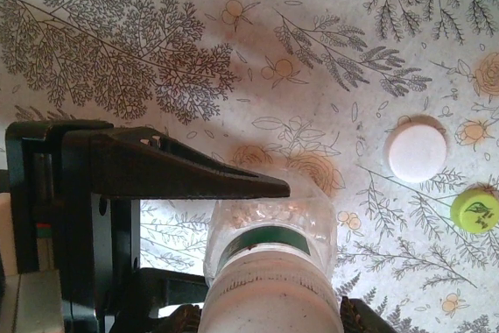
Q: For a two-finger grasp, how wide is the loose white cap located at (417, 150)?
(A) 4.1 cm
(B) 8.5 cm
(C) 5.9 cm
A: A
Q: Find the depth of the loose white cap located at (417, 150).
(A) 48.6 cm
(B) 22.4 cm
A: B
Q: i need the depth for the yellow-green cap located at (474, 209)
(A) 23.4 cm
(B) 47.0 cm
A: A
